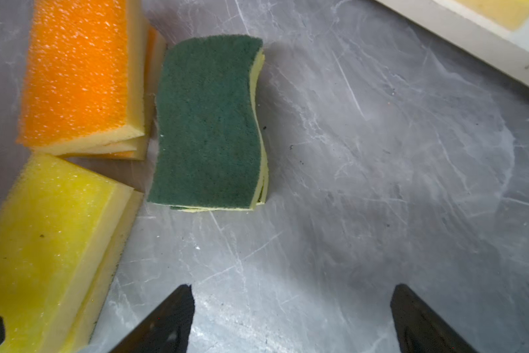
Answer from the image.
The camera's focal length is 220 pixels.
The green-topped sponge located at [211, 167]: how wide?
Roughly 7 cm

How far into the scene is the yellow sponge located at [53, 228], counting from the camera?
Roughly 15 cm

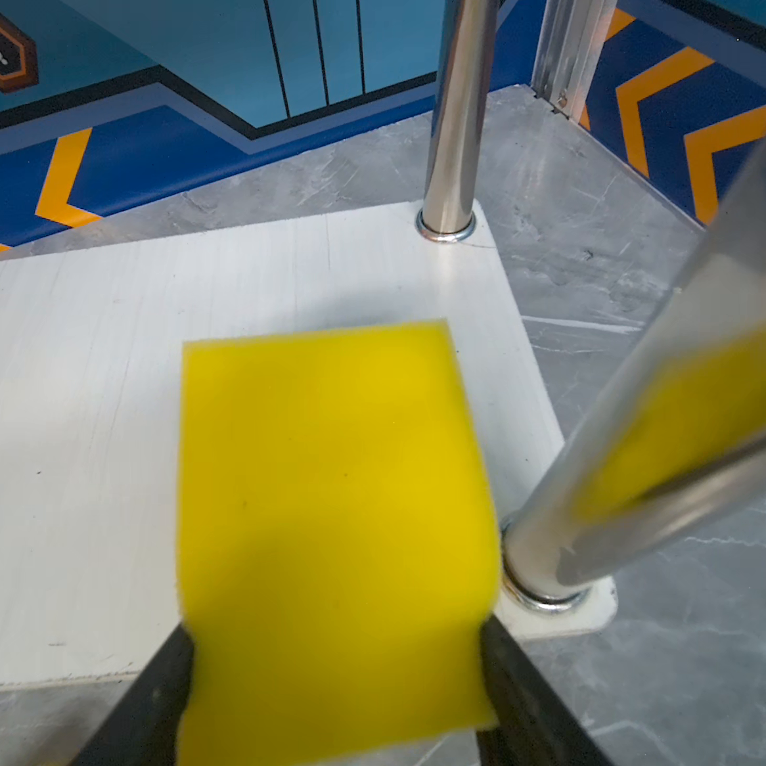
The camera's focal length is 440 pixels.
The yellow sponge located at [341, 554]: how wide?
Roughly 7 cm

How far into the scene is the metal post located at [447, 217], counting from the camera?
Roughly 22 cm

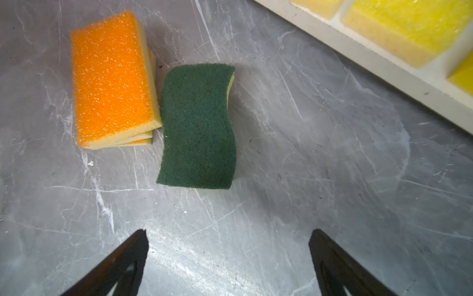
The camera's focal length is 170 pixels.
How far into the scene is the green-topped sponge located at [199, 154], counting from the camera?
Roughly 15 cm

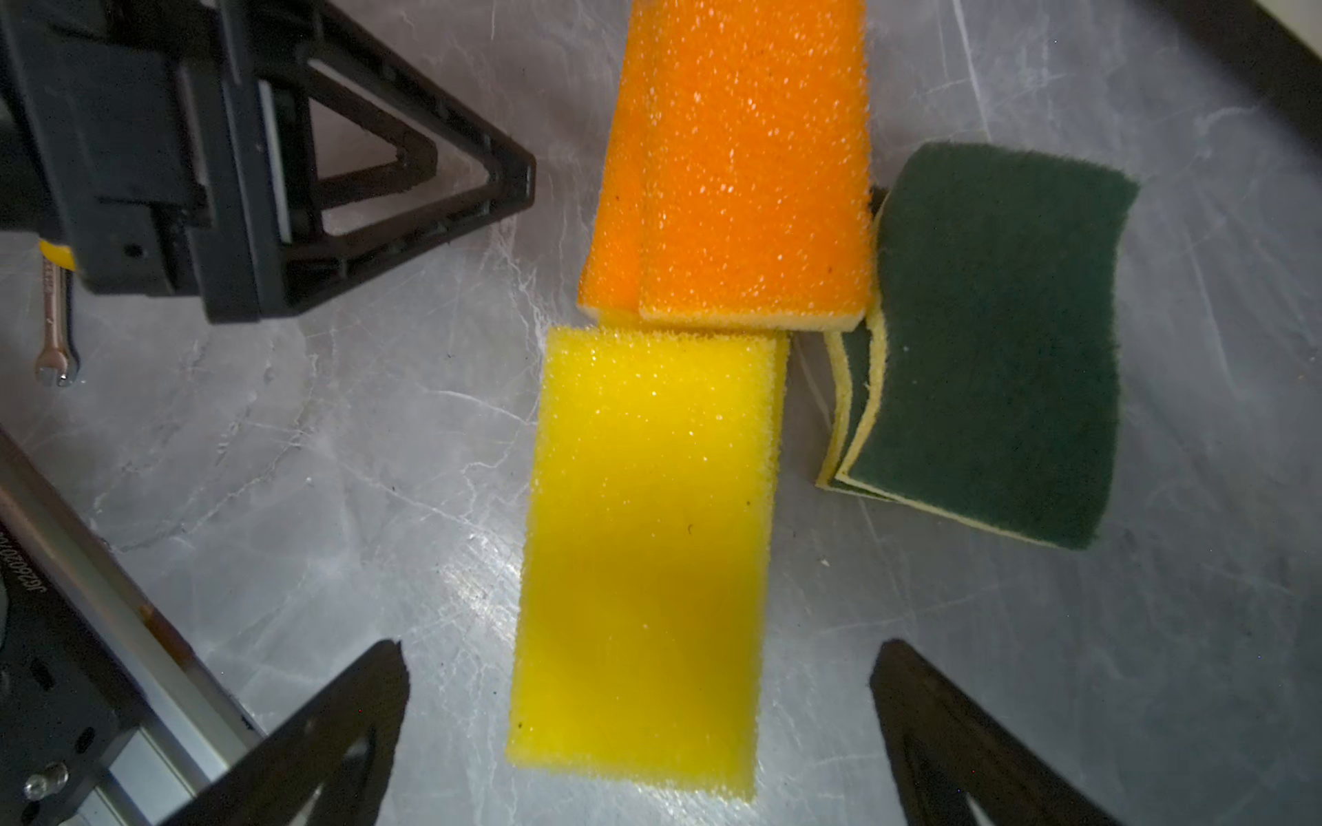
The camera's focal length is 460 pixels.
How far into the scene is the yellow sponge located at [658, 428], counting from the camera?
Roughly 13 cm

